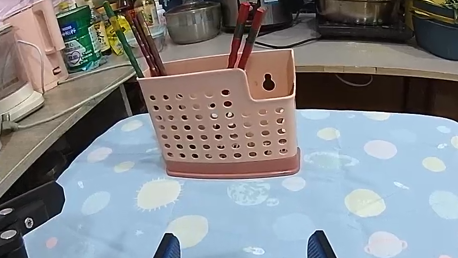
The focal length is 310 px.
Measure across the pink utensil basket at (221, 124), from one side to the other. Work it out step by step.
Physical size ≈ 16.1 cm
Edges: (215, 55), (225, 178)
Size in the image = √((225 − 215)² + (178 − 55)²) = 123 px
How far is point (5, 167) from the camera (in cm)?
39.0
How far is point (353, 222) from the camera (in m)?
0.309
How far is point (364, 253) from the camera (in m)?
0.273
